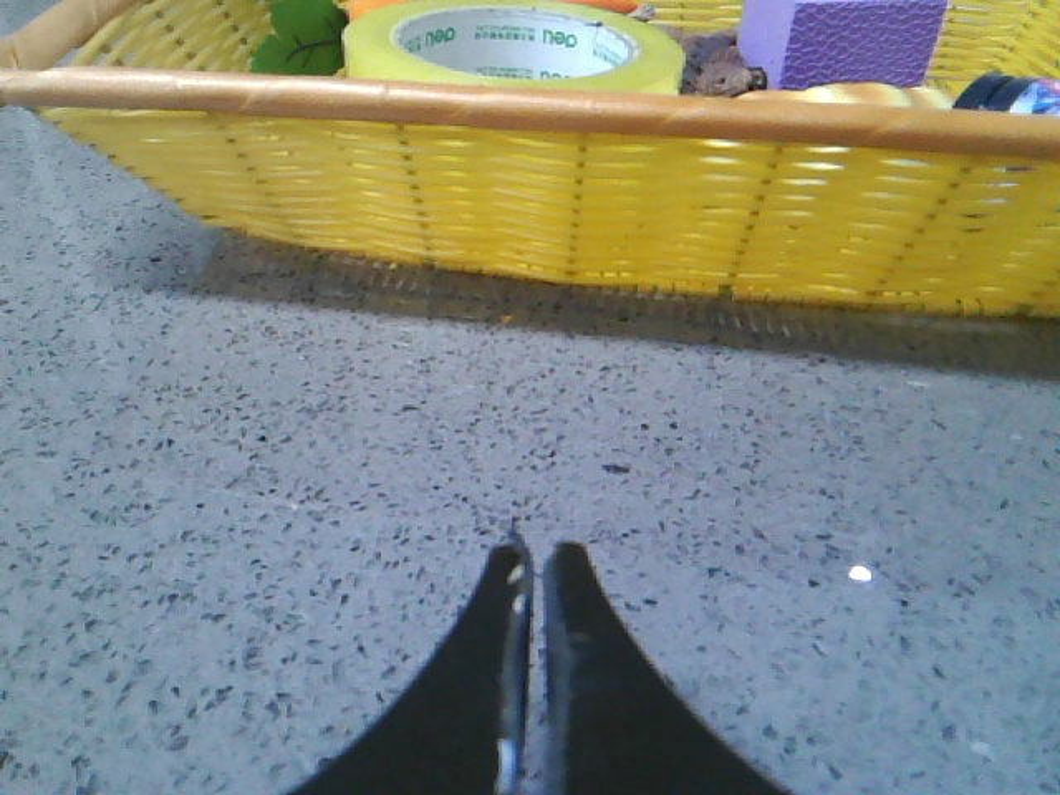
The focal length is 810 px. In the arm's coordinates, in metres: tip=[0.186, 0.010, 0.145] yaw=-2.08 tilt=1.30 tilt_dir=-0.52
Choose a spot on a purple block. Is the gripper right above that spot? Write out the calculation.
Purple block: at (842, 35)
Where the gripper would land: (540, 740)
Error right in the picture: about 0.122 m
Error up in the picture: about 0.250 m
Picture right, in the arm's axes = (cos(yaw), sin(yaw)) = (cos(-2.08), sin(-2.08)) = (-0.487, -0.873)
Picture up, in the arm's axes = (-sin(yaw), cos(yaw)) = (0.873, -0.487)
Move = error right * picture right + error up * picture up = 0.122 * (-0.487, -0.873) + 0.250 * (0.873, -0.487) = (0.159, -0.228) m
Target = tip + move = (0.186, 0.010) + (0.159, -0.228) = (0.345, -0.218) m
Length of the move = sqrt(0.159^2 + (-0.228)^2) = 0.278 m
Lined up (within 0.02 m)? 0.278 >= 0.02, so no
